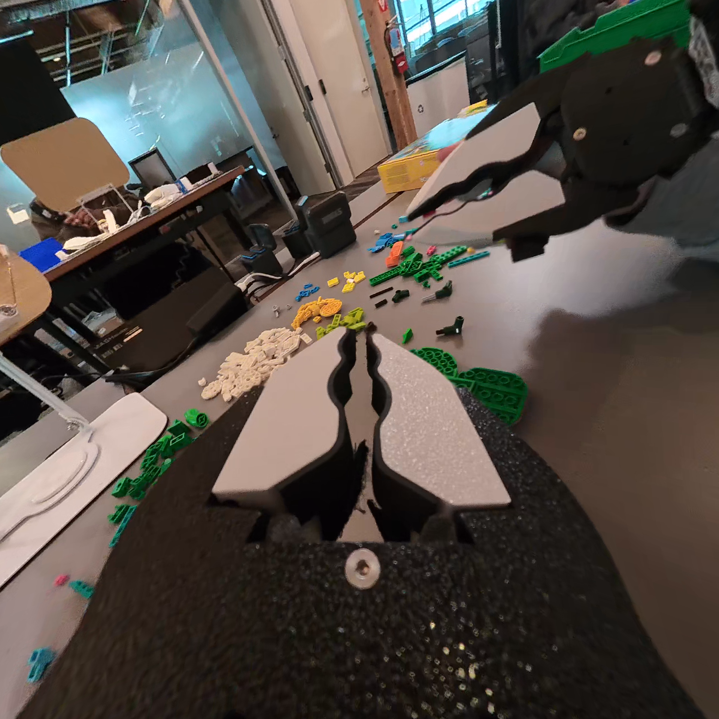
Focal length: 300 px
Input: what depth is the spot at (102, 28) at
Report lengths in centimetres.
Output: 265.2 centimeters
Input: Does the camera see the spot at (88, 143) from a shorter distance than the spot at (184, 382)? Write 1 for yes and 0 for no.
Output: 0
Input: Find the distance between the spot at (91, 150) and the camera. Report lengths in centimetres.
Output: 119.7 centimeters
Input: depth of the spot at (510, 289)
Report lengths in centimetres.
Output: 29.9 centimeters
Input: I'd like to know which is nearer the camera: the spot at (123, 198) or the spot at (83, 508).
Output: the spot at (83, 508)
